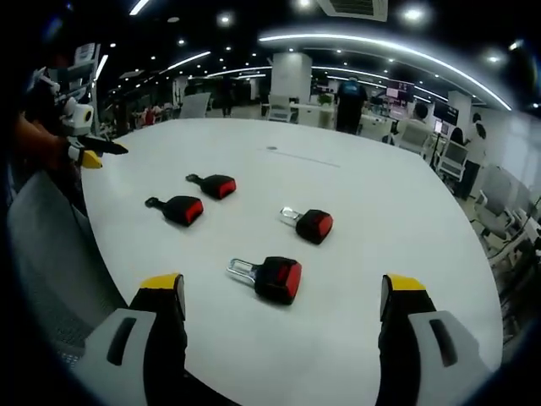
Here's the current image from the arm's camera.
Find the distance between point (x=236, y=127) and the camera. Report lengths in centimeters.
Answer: About 103.4 cm from the camera.
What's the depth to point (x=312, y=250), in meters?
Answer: Looks like 0.245 m.
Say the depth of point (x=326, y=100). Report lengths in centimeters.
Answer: Close to 315.6 cm.
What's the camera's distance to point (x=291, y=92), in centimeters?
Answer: 492.9 cm.
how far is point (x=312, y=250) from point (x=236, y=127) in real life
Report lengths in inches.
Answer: It comes to 39.2 in.
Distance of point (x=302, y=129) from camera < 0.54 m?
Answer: no
